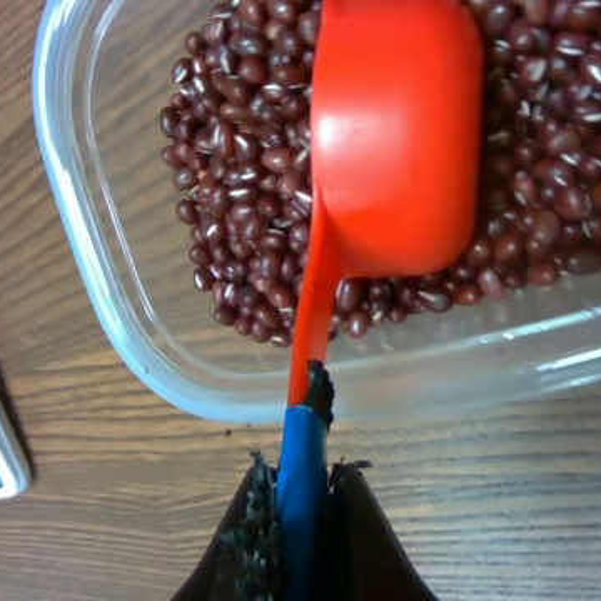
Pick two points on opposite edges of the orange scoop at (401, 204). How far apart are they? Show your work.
Physical span ≈ 3.4 cm
Opposite edges: (314, 198), (475, 210)
Span in pixels = sqrt((475 - 314)^2 + (210 - 198)^2) = 161 px
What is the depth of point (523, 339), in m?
0.17
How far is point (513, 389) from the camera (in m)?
0.17
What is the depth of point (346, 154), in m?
0.10
